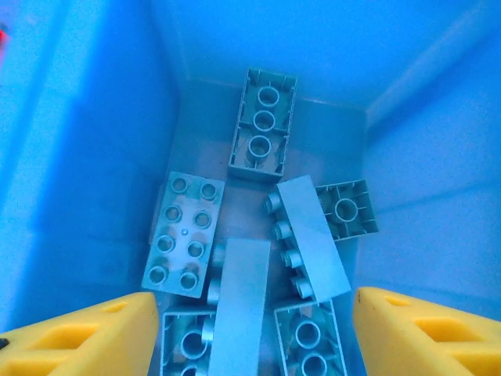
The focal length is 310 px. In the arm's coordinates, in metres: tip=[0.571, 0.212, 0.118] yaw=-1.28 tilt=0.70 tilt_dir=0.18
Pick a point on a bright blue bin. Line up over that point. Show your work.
Bright blue bin: at (89, 94)
Going straight down, the gripper lands at: (244, 291)
Gap right in the image ≈ -0.049 m
Gap up in the image ≈ 0.060 m
Image right, in the arm's axes = (cos(yaw), sin(yaw)) = (cos(-1.28), sin(-1.28)) = (0.287, -0.958)
Image up, in the arm's axes = (-sin(yaw), cos(yaw)) = (0.958, 0.287)
Move = gap right × image right + gap up × image up = -0.049 × (0.287, -0.958) + 0.060 × (0.958, 0.287) = (0.043, 0.064) m
Target = tip + move = (0.571, 0.212) + (0.043, 0.064) = (0.614, 0.276) m
Distance to move = √(0.043² + 0.064²) = 0.077 m
Lined up to begin with (within 0.02 m)? 0.077 ≥ 0.02, so no
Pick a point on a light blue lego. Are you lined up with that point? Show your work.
Light blue lego: at (311, 254)
Going straight down, the gripper lands at: (244, 291)
Gap right in the image ≈ 0.034 m
Gap up in the image ≈ 0.017 m
Image right, in the arm's axes = (cos(yaw), sin(yaw)) = (cos(-1.28), sin(-1.28)) = (0.287, -0.958)
Image up, in the arm's axes = (-sin(yaw), cos(yaw)) = (0.958, 0.287)
Move = gap right × image right + gap up × image up = 0.034 × (0.287, -0.958) + 0.017 × (0.958, 0.287) = (0.026, -0.028) m
Target = tip + move = (0.571, 0.212) + (0.026, -0.028) = (0.597, 0.184) m
Distance to move = √(0.026² + (-0.028)²) = 0.038 m
Lined up (within 0.02 m)? 0.038 ≥ 0.02, so no
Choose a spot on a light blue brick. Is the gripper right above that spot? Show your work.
Light blue brick: at (307, 324)
Going straight down, the gripper lands at: (244, 291)
Gap right in the image ≈ 0.033 m
Gap up in the image ≈ -0.018 m
Image right, in the arm's axes = (cos(yaw), sin(yaw)) = (cos(-1.28), sin(-1.28)) = (0.287, -0.958)
Image up, in the arm's axes = (-sin(yaw), cos(yaw)) = (0.958, 0.287)
Move = gap right × image right + gap up × image up = 0.033 × (0.287, -0.958) + (-0.018) × (0.958, 0.287) = (-0.008, -0.037) m
Target = tip + move = (0.571, 0.212) + (-0.008, -0.037) = (0.563, 0.175) m
Distance to move = √((-0.008)² + (-0.037)²) = 0.038 m
Lined up (within 0.02 m)? 0.038 ≥ 0.02, so no
